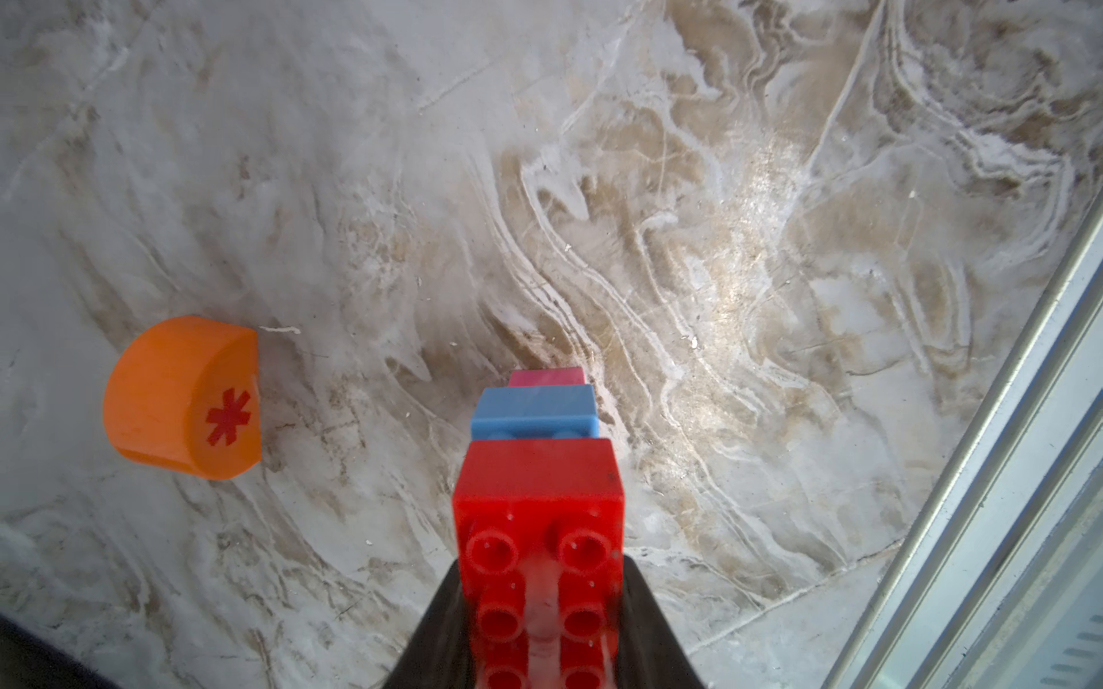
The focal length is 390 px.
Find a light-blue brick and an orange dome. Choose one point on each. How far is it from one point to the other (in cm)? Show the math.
Light-blue brick: pixel (534, 411), depth ~ 9.8 cm
Orange dome: pixel (179, 399), depth ~ 14.5 cm
Difference across the image ~ 13.5 cm
Depth difference = 14.5 - 9.8 = 4.7 cm
Straight-line distance = sqrt(difference across the image**2 + depth difference**2) = sqrt(13.5**2 + 4.7**2) = 14.3 cm
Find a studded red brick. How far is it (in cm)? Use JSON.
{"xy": [537, 513], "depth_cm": 7.0}
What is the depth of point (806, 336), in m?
0.162
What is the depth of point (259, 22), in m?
0.137
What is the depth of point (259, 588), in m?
0.218
